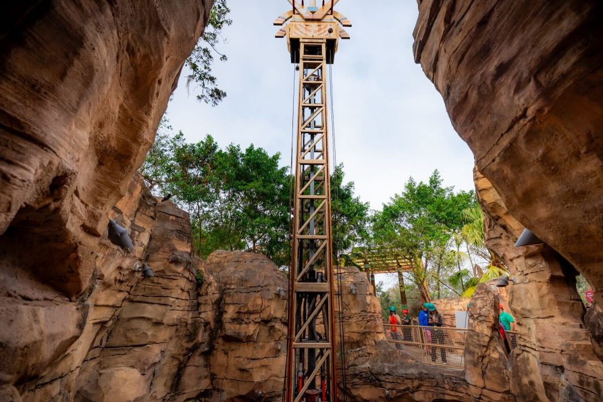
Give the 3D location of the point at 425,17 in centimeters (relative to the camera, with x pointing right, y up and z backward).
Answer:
(168, 248, -375)

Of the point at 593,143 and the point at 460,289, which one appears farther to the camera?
the point at 460,289

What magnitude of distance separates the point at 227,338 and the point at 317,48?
10.5 m

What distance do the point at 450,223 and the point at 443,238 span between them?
183cm

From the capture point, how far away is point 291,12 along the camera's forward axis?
9.54m

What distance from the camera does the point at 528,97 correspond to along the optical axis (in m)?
2.19

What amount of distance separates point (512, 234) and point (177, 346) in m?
10.2

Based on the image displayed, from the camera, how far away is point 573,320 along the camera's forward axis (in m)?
5.89

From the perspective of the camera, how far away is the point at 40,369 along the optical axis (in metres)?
2.22

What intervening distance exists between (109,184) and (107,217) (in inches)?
14.5

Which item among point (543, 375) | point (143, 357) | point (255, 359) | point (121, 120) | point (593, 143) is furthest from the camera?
point (255, 359)

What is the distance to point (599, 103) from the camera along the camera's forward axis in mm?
1822

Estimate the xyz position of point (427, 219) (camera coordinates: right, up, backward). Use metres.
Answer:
(8.22, -1.18, -18.36)

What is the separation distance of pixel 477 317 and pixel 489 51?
8.96 meters

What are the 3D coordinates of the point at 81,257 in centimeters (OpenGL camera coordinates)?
(-195, -50, -265)

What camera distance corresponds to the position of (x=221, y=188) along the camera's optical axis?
50.5 ft

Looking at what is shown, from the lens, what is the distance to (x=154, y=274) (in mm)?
8720

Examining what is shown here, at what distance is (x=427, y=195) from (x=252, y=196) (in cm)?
1210

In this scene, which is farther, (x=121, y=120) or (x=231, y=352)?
(x=231, y=352)

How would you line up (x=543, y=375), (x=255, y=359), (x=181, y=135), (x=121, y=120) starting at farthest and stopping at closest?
(x=181, y=135) → (x=255, y=359) → (x=543, y=375) → (x=121, y=120)

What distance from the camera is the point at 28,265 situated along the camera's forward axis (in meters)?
2.32

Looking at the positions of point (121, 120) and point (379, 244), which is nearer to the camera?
point (121, 120)

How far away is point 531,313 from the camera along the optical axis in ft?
21.4
